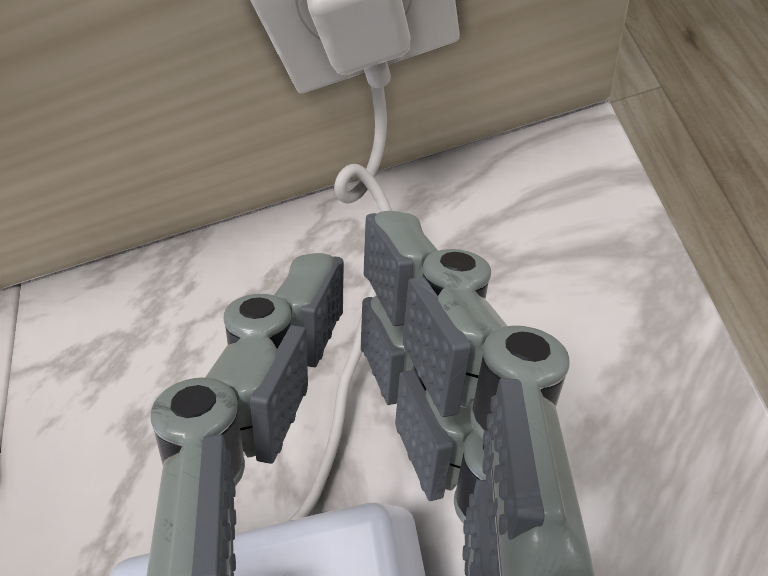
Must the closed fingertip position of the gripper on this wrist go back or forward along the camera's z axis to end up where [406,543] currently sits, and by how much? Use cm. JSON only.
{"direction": "forward", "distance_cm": 7.5}

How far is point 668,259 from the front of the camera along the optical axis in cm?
28.5

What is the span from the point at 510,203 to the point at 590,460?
14.8cm

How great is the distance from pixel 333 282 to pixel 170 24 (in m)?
0.168

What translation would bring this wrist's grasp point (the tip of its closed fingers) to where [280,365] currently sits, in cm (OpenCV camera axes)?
(-1.2, 1.3, -3.8)

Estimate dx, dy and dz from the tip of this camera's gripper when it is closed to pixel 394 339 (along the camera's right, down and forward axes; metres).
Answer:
(0.011, 0.010, -0.009)

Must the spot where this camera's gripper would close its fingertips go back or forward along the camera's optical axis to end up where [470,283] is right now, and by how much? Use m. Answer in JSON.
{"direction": "back", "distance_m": 0.032}

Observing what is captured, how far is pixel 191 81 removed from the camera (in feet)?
0.860

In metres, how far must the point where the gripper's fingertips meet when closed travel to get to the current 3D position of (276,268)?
0.204

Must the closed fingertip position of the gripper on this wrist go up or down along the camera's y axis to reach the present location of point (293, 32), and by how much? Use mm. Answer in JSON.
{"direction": "up", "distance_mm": 115}

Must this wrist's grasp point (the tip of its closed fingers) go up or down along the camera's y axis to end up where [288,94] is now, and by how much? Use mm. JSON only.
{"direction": "up", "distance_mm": 103}

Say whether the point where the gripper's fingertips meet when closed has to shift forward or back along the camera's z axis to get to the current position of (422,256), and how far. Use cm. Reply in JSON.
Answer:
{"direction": "back", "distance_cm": 2.5}

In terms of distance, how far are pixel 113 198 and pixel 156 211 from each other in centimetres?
2.6

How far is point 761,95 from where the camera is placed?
1.149 meters

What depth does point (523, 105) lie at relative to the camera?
32.1 cm

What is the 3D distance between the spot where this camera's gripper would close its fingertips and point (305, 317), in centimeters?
2.2

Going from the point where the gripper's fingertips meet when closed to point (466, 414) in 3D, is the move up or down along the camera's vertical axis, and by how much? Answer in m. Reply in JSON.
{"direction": "down", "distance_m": 0.025}

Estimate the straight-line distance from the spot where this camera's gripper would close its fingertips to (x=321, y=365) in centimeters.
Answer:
16.9

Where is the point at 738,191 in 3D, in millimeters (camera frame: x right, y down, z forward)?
(705, -192, 1077)

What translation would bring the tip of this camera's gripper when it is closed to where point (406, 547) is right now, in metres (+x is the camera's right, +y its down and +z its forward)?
(0.017, 0.102, 0.073)
